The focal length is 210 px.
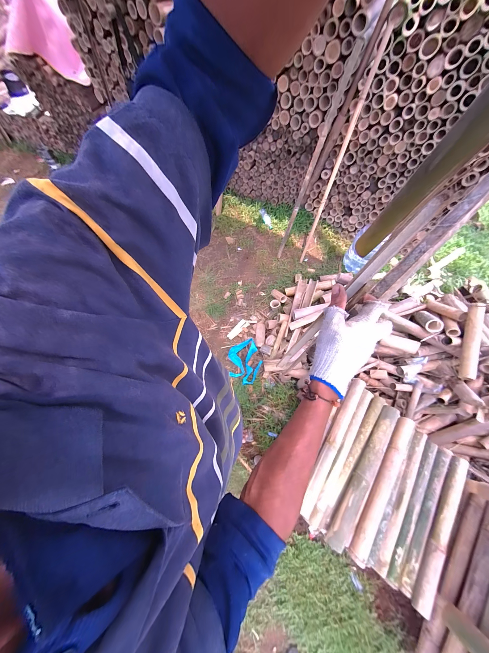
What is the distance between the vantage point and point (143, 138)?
15.0 centimetres

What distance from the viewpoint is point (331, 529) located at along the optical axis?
968 millimetres

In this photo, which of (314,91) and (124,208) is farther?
(314,91)

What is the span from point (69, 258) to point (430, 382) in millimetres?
1748

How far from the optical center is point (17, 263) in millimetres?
132

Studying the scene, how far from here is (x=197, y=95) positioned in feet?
0.514

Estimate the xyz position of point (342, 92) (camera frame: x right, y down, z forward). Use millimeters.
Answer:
(579, -1380, 1283)

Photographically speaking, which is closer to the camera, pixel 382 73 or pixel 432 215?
pixel 432 215

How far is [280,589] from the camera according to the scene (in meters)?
1.130

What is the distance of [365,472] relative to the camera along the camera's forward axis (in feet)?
3.445

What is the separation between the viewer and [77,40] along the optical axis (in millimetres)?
1572

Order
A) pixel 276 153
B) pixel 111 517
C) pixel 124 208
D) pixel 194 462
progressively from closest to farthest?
pixel 111 517 → pixel 124 208 → pixel 194 462 → pixel 276 153

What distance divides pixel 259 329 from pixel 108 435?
1519 millimetres

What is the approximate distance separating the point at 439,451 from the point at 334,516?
30.53 inches

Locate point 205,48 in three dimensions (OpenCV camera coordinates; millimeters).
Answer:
(-27, -191, 149)

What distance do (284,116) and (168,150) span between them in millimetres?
1953

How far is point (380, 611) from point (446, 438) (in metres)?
0.968

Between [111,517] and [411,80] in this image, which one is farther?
[411,80]

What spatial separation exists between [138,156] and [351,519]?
1401mm

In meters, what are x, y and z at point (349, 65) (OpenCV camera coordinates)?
(0.566, -1.414, 1.177)

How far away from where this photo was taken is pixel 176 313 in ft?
0.851

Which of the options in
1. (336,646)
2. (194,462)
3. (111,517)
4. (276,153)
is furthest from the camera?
(276,153)

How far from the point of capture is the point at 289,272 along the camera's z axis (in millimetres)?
1902
